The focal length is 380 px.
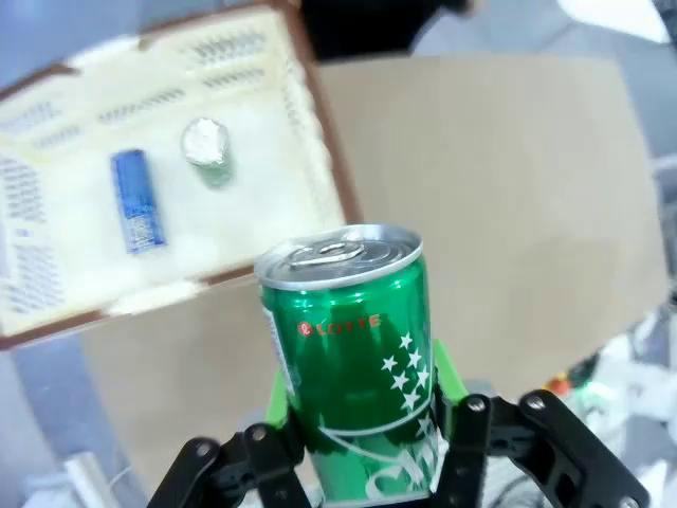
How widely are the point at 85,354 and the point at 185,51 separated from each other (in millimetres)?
417

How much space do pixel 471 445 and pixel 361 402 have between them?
0.106ft

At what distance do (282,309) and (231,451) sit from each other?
0.044 m

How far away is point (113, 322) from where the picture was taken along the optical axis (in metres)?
0.457

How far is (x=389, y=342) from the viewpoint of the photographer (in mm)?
100

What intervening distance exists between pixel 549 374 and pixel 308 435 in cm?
65.6

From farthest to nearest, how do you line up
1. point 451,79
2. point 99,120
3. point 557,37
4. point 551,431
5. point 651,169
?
point 557,37
point 651,169
point 451,79
point 99,120
point 551,431

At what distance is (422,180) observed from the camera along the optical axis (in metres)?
0.551

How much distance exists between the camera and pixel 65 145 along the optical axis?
1.357 feet

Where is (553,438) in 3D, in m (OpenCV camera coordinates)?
(0.055, 0.044, 0.084)

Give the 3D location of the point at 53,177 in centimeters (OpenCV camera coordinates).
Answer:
(-41.9, -13.8, 42.2)

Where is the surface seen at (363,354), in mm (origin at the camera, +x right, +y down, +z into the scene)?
(5, 21, 98)

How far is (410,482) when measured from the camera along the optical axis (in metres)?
0.114

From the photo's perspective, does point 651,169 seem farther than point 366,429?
Yes

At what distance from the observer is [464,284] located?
57.3cm

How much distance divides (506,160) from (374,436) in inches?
23.50

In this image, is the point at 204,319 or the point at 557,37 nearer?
the point at 204,319

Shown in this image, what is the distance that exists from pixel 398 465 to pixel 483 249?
0.520 meters

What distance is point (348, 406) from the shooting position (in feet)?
0.338

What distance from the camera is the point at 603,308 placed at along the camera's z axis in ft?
2.151

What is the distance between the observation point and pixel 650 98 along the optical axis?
1.655 meters

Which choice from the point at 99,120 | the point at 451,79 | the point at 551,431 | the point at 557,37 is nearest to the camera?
the point at 551,431

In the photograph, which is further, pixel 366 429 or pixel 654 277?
pixel 654 277
